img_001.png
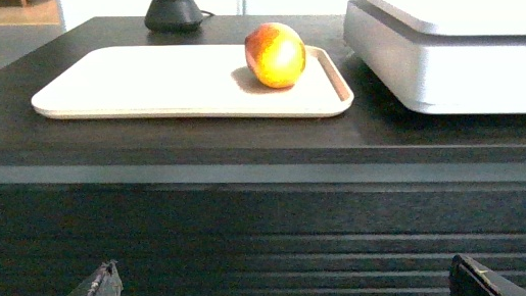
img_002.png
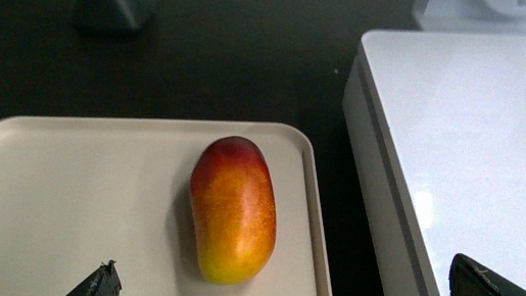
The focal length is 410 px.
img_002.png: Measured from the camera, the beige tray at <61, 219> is 0.322 m away.
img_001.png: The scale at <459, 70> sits 0.316 m from the camera.
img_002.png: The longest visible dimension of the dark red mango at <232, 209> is 0.107 m.
